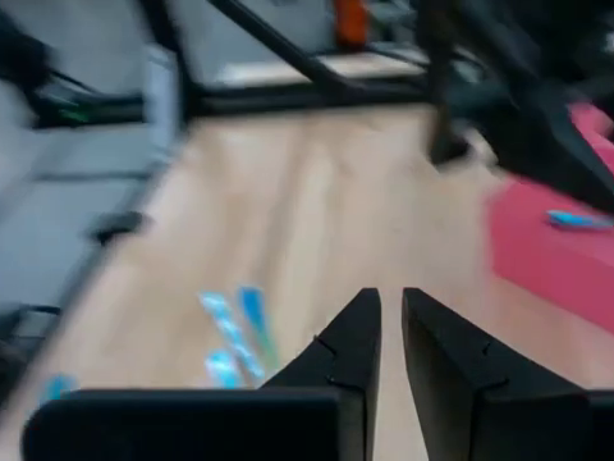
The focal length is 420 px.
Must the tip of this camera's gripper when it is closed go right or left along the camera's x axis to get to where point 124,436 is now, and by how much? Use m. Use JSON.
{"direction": "left", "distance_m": 0.038}

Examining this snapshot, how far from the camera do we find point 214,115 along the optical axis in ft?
2.061

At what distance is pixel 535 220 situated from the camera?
1.198ft

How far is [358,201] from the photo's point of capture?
43.2 centimetres

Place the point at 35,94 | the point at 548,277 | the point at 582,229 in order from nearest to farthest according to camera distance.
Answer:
the point at 548,277 → the point at 582,229 → the point at 35,94

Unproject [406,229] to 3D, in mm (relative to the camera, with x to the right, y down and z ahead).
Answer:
(95, -1, 390)

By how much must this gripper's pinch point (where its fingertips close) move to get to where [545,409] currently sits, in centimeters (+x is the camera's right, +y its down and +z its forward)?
(0.3, -0.1, -6.8)

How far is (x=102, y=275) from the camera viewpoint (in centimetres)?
41.9

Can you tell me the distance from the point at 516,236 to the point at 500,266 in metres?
0.043

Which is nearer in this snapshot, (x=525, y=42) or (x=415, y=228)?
(x=525, y=42)

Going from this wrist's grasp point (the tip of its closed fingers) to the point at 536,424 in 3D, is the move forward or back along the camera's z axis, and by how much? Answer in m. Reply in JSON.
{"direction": "back", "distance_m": 0.066}

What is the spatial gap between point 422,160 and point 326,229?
14.8 cm

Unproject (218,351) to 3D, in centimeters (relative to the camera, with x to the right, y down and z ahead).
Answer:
(-6.8, 9.4, 33.1)

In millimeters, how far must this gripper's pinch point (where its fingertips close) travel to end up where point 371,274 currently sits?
254

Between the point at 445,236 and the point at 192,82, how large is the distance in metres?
0.420

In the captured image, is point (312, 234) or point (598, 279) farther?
point (312, 234)

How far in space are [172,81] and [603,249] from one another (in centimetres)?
54.0

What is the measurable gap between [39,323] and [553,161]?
412 millimetres

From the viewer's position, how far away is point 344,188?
45.2 centimetres

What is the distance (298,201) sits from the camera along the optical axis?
17.69 inches

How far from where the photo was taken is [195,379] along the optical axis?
0.316 metres

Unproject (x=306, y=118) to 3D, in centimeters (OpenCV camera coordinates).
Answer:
(0.1, -15.5, 57.7)

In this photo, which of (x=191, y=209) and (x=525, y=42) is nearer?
(x=525, y=42)

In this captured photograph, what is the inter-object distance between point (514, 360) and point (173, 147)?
22.28 inches

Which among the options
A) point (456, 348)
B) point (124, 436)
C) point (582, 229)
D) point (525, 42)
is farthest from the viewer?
point (582, 229)

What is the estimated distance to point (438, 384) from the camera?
0.241 ft

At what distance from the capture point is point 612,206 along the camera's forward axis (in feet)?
0.635
